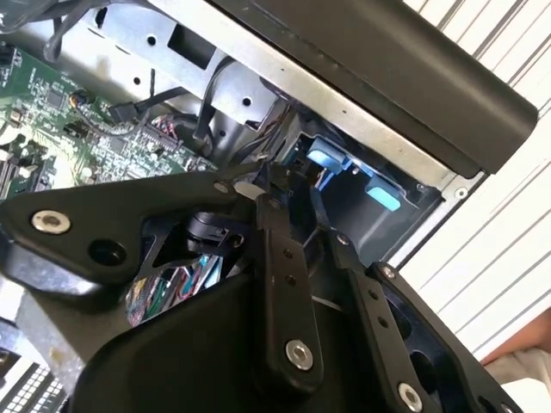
nearer the camera, the surface at (525, 392) or the surface at (450, 139) ... surface at (450, 139)
nearer the camera, the surface at (303, 300) or the surface at (394, 27) ... surface at (303, 300)
nearer the camera, the surface at (422, 274) or the surface at (404, 360) ... surface at (404, 360)
the surface at (479, 346) depth estimate (cm) ... 40.2
distance from the surface at (422, 274) to the surface at (479, 346) (cm) ... 13.7
